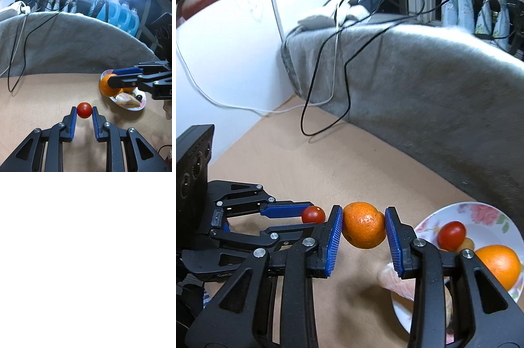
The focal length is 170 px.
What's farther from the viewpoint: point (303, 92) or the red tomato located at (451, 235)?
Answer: That's point (303, 92).
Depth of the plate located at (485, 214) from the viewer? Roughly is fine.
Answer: That's 6 in.
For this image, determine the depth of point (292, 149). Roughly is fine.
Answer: Somewhere near 12 in.
